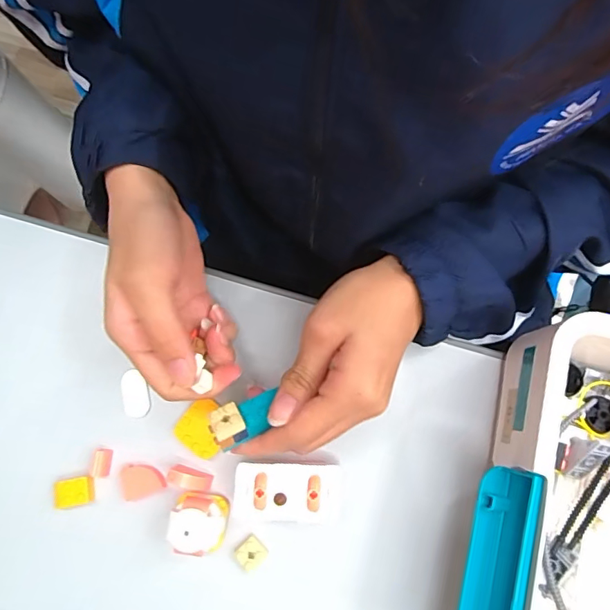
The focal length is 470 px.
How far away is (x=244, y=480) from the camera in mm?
290

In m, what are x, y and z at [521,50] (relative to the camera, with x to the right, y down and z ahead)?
(0.085, -0.100, 0.180)

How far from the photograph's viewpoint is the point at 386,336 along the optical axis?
0.841 ft

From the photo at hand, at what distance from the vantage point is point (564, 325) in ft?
0.78

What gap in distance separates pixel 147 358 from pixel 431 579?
0.708ft

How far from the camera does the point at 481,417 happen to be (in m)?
0.30

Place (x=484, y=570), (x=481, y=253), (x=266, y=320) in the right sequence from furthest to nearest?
1. (x=266, y=320)
2. (x=481, y=253)
3. (x=484, y=570)

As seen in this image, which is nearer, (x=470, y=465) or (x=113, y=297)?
(x=113, y=297)

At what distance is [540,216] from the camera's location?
0.965ft

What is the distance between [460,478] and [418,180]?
0.620 feet

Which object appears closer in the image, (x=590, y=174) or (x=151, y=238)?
(x=151, y=238)

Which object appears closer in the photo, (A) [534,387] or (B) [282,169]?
(A) [534,387]

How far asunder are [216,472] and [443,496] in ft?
0.48

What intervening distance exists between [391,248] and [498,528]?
0.16m

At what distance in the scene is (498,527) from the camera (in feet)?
0.80

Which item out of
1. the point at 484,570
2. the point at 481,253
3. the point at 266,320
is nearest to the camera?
the point at 484,570

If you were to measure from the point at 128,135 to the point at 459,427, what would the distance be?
0.28 metres

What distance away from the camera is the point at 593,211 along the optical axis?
0.30 meters

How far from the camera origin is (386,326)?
0.26 m

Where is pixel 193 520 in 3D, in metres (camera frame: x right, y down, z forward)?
(-0.064, 0.125, 0.279)

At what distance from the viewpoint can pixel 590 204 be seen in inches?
11.88

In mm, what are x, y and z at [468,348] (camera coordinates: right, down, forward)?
(112, 30, 317)

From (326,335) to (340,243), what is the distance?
75 mm
